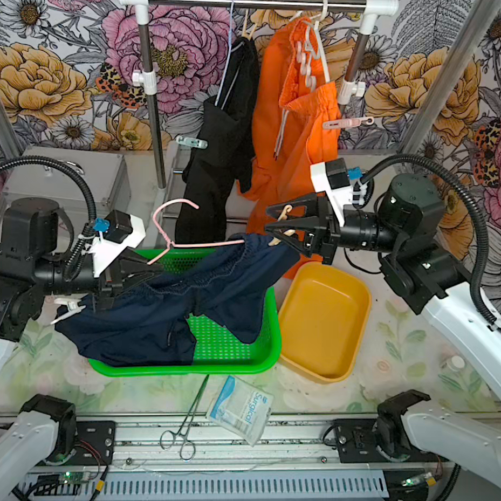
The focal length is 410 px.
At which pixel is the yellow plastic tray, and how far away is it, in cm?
(325, 309), 93.0 cm
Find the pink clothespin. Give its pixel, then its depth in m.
(329, 124), 0.675 m
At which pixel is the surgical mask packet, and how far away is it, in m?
(242, 409), 0.789 m
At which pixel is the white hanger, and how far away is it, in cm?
(321, 49), 70.4 cm
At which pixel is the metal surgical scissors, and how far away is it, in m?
(187, 450), 0.751 m
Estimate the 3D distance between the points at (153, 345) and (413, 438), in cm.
47.9
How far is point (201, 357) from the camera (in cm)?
85.2
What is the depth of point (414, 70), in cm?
107.4
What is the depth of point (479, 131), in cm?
96.9
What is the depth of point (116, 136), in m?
1.23
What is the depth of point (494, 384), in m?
0.46
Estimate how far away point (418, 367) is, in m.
0.85
